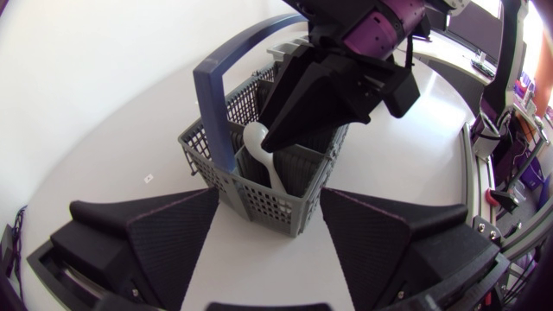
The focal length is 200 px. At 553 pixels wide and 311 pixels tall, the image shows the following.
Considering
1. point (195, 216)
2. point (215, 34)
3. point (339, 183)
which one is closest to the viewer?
point (195, 216)

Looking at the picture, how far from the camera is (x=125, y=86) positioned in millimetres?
508

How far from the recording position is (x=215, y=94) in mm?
114

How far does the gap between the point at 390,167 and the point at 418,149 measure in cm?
9.4

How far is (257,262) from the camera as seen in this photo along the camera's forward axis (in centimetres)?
20.8

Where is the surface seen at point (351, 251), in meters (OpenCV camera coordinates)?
(0.036, 0.049, 0.071)

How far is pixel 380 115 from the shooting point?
0.380 m

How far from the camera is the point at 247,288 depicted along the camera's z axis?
183mm

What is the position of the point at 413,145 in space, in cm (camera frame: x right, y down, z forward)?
(28.9, 0.9, 31.4)

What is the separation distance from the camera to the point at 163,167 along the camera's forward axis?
1.066ft

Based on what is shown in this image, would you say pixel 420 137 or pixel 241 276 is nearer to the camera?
pixel 241 276

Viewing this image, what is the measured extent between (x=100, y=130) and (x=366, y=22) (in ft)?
2.211

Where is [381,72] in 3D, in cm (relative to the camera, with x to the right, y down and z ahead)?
(6.5, -3.9, 9.5)

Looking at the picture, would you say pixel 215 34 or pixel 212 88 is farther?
pixel 215 34

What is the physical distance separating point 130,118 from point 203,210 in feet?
1.731

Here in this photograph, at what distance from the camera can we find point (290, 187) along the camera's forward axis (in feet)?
0.748

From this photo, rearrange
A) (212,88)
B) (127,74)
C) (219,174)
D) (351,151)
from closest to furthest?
(212,88), (219,174), (351,151), (127,74)

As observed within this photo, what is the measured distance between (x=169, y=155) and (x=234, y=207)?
194mm

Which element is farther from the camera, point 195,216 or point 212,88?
point 212,88

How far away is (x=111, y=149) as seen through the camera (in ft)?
1.218

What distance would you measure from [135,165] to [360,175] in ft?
1.382

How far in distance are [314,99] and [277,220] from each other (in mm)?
136

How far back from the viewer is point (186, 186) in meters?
0.295
